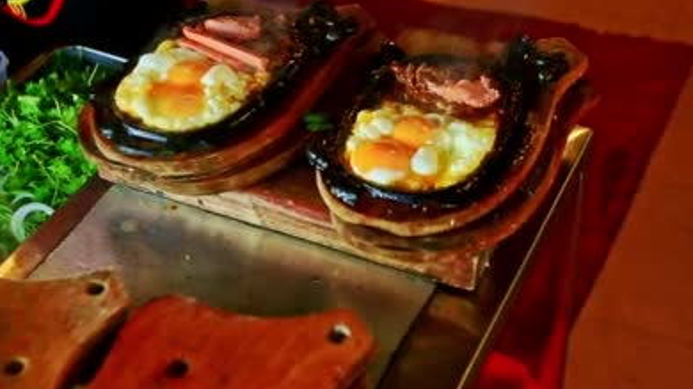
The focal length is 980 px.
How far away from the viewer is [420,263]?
0.88 m

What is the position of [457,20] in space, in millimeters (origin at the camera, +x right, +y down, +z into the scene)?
(311, -488, 2732)

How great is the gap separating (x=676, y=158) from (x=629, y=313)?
495 mm

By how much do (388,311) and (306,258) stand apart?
0.11 meters

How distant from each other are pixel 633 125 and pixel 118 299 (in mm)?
1800

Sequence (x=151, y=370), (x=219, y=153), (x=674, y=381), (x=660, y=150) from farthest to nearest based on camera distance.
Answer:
1. (x=660, y=150)
2. (x=674, y=381)
3. (x=219, y=153)
4. (x=151, y=370)

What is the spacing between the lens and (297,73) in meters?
0.99

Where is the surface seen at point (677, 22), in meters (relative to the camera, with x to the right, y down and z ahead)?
(0.91, -0.47, 2.67)

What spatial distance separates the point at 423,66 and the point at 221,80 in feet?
0.66

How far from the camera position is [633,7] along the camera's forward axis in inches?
107

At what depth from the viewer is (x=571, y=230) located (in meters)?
1.16

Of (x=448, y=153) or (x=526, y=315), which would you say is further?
(x=526, y=315)

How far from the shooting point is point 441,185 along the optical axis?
867 mm

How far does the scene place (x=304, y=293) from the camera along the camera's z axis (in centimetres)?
93

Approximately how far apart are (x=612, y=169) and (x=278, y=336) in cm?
163

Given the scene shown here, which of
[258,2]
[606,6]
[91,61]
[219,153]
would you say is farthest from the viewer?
[606,6]

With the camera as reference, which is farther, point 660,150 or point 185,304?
point 660,150

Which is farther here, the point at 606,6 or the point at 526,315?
the point at 606,6

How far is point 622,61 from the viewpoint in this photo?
8.37ft

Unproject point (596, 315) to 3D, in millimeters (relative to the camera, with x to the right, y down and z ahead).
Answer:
(496, 240, 1950)

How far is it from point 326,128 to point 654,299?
1220mm

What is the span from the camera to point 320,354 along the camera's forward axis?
2.48ft

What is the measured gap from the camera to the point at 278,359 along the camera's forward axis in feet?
2.49
